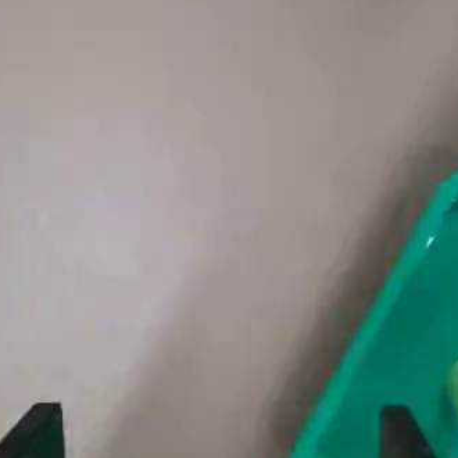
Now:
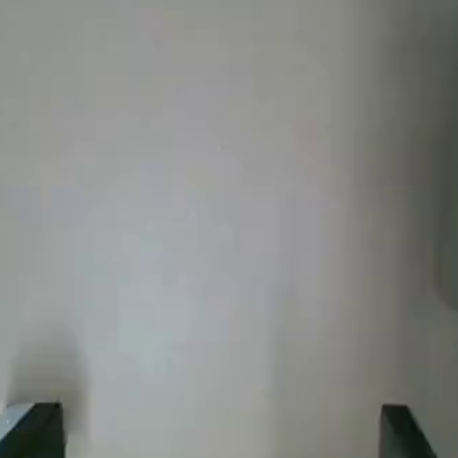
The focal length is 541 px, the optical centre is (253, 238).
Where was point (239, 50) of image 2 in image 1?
[170, 70]
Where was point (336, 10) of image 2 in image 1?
[293, 76]
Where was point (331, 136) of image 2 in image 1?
[228, 208]
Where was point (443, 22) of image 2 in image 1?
[400, 144]
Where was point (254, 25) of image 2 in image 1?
[198, 50]
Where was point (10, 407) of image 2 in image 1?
out of view
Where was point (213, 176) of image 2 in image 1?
[83, 192]
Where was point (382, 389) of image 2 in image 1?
out of view
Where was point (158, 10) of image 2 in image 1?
out of view
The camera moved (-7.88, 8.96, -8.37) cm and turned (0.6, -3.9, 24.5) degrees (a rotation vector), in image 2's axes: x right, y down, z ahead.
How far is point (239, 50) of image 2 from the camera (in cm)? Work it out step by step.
Match in image 1: (170, 70)
Lens distortion: small
Without the rotation = (170, 70) rotated by (-0.6, 3.9, -24.5) degrees = (147, 119)
Disparity in x = 147 - 239 = -92 px
Pixels from centre = 147 - 253 = -106 px
Depth = (focal length · move right - pixels from centre · move ahead) / disparity = (541 · (-7.88) - (-106) · (-8.37)) / (-92) = (-4263.08 - 887.22) / (-92) = -5150.3 / (-92) = 56.0 cm
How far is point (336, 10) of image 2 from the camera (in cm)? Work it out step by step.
Match in image 1: (293, 76)
Lens distortion: small
Without the rotation = (293, 76) rotated by (-0.6, 3.9, -24.5) degrees = (259, 72)
Disparity in x = 259 - 336 = -77 px
Pixels from centre = 259 - 253 = 6 px
Depth = (focal length · move right - pixels from centre · move ahead) / disparity = (541 · (-7.88) - 6 · (-8.37)) / (-77) = (-4263.08 - (-50.22)) / (-77) = -4212.86 / (-77) = 54.7 cm
